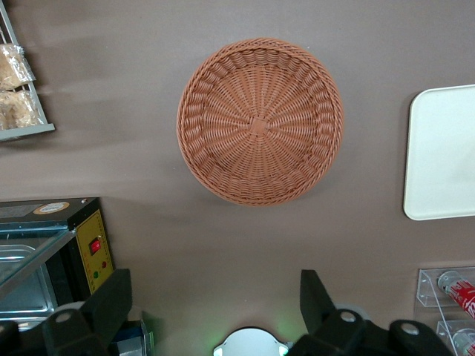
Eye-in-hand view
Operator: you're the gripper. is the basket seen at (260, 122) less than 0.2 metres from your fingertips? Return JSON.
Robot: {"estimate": false}
